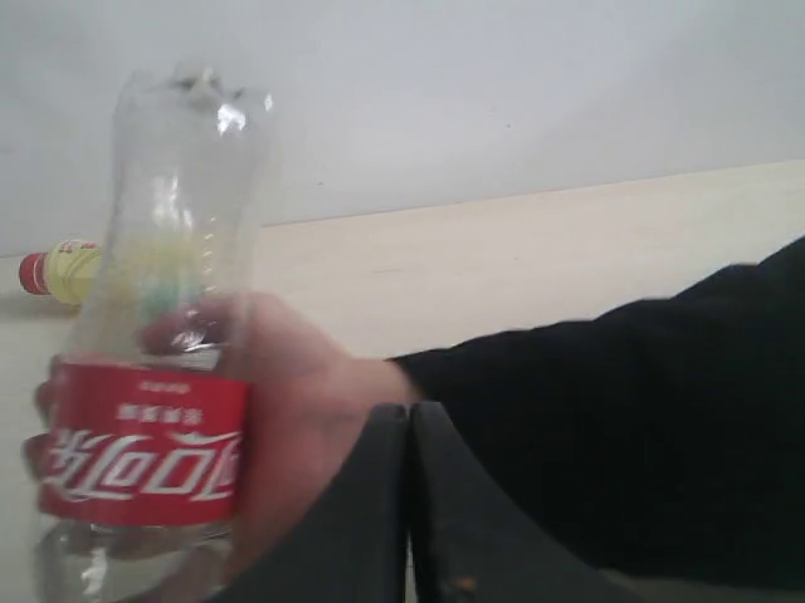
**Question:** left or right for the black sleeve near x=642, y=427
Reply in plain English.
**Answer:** In the photo, the black sleeve near x=642, y=427 is found to the right of the gripper.

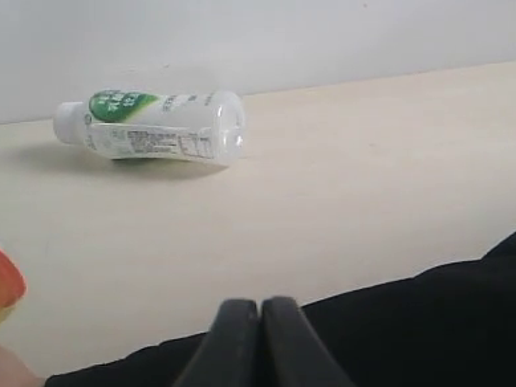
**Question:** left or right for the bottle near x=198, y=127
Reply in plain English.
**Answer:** In the photo, the bottle near x=198, y=127 is found to the left of the gripper.

